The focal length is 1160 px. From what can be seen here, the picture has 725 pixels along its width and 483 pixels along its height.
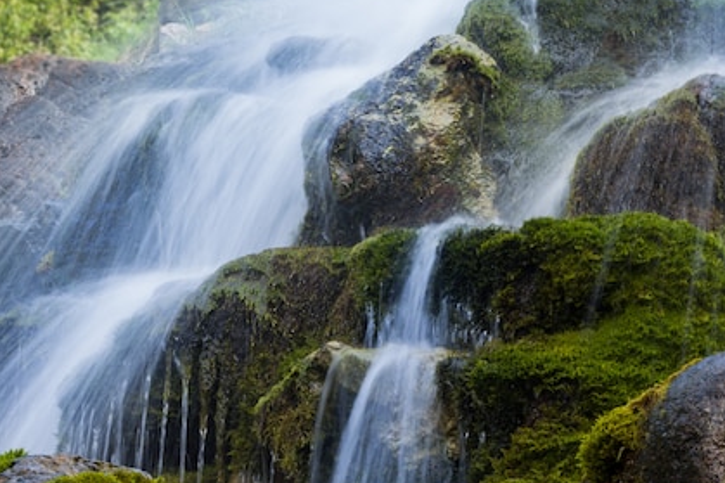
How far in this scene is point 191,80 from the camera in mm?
14488

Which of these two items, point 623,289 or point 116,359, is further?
point 116,359

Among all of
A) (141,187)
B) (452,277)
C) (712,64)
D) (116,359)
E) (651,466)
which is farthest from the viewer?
(141,187)

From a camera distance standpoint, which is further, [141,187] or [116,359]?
[141,187]

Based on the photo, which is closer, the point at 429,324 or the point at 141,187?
the point at 429,324

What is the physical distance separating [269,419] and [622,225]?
238 cm

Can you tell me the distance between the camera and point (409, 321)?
7134 mm

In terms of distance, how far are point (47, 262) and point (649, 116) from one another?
6.51 meters

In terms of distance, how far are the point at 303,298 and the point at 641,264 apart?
2.50m

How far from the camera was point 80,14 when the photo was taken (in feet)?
72.7

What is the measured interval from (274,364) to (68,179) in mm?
6698

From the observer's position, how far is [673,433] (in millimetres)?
4123

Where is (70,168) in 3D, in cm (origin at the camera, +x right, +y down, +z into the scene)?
(-349, -87, 1389)

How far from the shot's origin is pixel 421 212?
952 cm

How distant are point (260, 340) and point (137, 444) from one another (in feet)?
3.75

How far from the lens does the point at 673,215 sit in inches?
305

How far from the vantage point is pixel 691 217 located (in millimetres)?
7703

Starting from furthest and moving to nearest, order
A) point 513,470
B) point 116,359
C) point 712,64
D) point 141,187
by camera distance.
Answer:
1. point 141,187
2. point 712,64
3. point 116,359
4. point 513,470

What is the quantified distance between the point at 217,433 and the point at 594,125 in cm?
416

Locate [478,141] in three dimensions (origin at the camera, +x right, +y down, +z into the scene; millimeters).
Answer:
(1007, -872, 10087)

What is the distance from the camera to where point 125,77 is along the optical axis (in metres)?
15.4

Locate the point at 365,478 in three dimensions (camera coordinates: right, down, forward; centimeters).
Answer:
(2, 126, 624)

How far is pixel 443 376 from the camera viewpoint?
6246 millimetres
